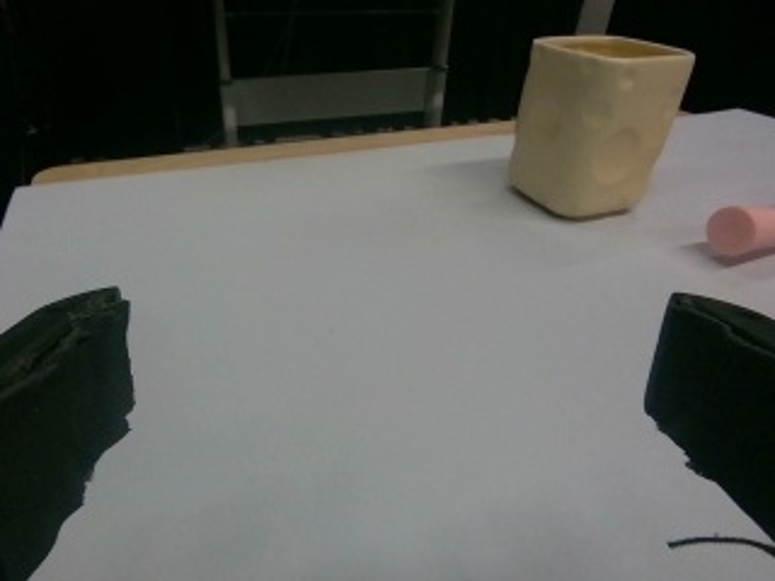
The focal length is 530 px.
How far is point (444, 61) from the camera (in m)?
1.820
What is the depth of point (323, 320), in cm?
27.5
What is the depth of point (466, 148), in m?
0.501
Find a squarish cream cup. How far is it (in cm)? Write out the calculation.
Location: (599, 122)
Endpoints: (520, 111), (664, 142)
Apparent size = √((664 - 520)² + (142 - 111)²) = 147 px
True size ≈ 9.8 cm
Depth = focal length × true size / apparent size = 530 × 9.8 / 147 = 35.3 cm
